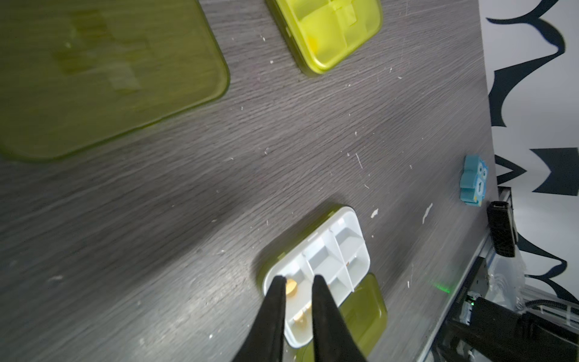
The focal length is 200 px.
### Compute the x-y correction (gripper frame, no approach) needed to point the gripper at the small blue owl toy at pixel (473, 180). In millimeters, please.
The gripper should go 281 mm to the right and 62 mm down.

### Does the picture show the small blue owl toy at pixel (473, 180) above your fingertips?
Yes.

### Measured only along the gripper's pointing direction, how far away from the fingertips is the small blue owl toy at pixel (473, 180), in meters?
I'd say 0.216 m.

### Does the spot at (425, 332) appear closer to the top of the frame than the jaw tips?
No.

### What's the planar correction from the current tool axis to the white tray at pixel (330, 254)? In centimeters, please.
To center the white tray at pixel (330, 254) on the tool axis, the gripper moves 2.8 cm to the right and 3.3 cm down.

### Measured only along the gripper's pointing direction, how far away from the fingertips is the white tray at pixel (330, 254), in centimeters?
5.0 cm forward.

